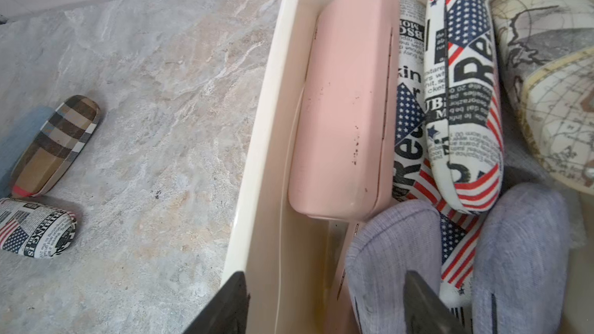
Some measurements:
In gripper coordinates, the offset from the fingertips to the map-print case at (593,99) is 0.134 metres right, 0.046 metres up and 0.060 metres forward.
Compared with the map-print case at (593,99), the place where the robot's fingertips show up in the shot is lower.
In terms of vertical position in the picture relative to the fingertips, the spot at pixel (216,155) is further up.
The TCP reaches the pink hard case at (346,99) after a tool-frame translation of 0.015 metres right, 0.034 metres up and 0.093 metres forward.
